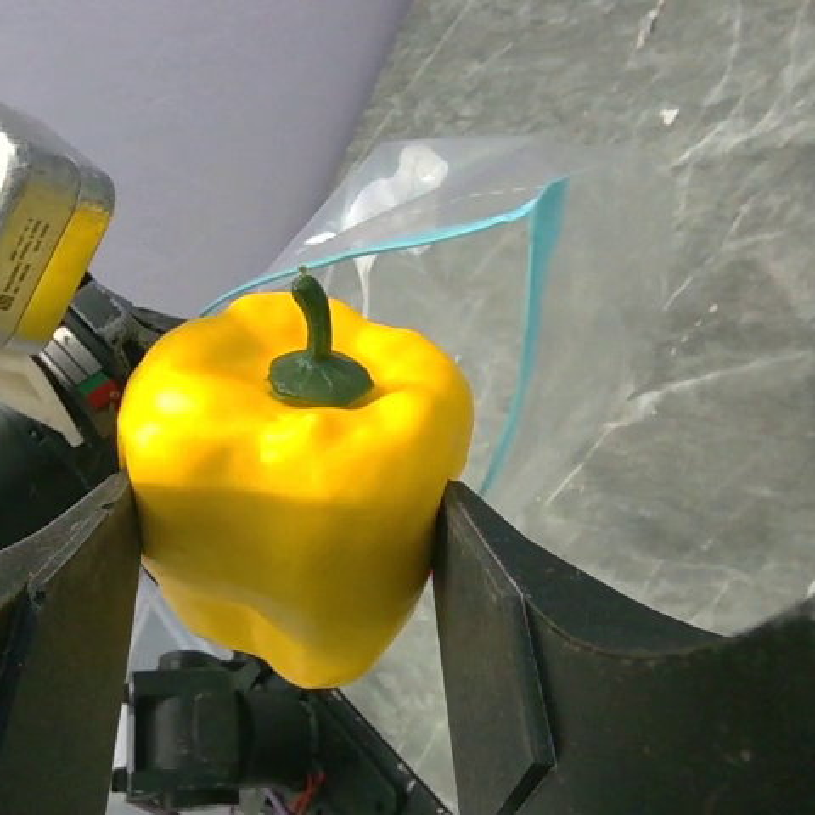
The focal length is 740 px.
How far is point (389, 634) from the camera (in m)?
0.14
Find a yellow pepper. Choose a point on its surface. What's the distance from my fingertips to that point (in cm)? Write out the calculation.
Where the fingertips would meet: pixel (297, 496), depth: about 14.9 cm
Yellow pepper: pixel (289, 493), depth: about 12.2 cm
Forward = object depth - fingertip depth = 12.2 - 14.9 = -2.7 cm
Right of the fingertips: about 0.0 cm
Down from the fingertips: about -0.4 cm
Straight-line distance = sqrt(forward^2 + right^2 + down^2) = sqrt((-2.7)^2 + 0.0^2 + (-0.4)^2) = 2.7 cm
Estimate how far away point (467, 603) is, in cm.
10.6
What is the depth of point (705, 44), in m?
0.44
